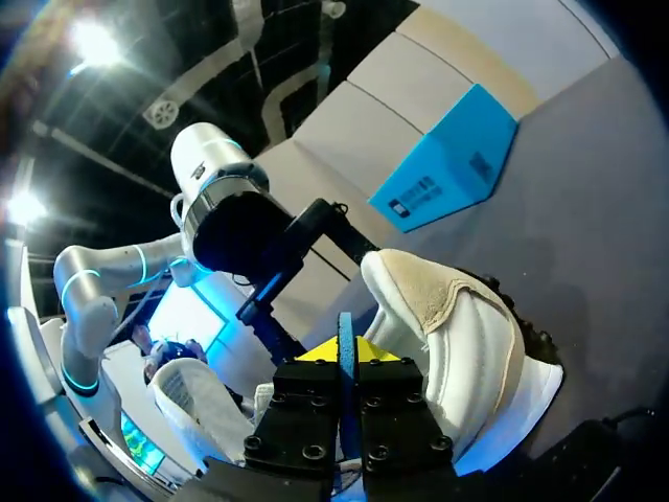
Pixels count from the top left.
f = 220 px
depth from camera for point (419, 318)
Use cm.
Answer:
8.1
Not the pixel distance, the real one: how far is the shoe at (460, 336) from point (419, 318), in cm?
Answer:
1.8
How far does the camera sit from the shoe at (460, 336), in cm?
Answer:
7.3
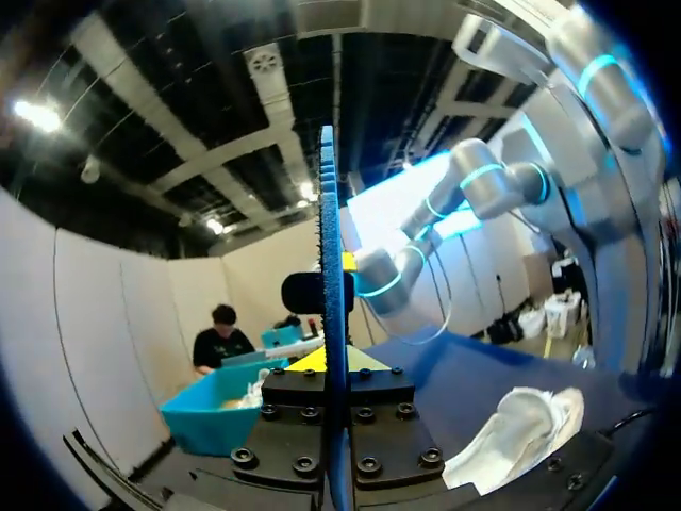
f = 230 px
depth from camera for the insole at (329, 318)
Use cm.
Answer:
8.1
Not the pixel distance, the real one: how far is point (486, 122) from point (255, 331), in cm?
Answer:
630.3
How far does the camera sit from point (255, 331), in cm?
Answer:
254.9
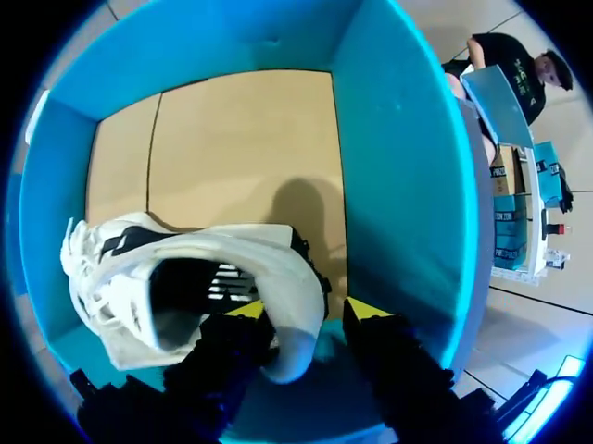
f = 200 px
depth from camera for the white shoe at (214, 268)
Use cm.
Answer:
12.9
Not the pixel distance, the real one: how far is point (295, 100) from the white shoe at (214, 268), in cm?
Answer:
17.9
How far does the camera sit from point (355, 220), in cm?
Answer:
16.7
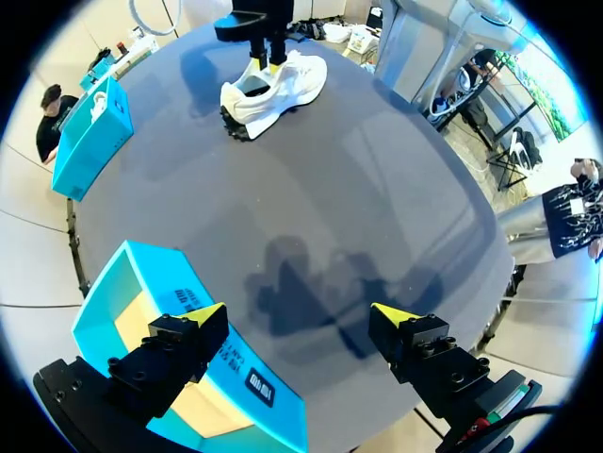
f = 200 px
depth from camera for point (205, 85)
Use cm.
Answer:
39.5
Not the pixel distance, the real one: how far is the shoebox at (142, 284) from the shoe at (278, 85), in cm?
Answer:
37.3
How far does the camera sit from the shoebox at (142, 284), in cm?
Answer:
17.0
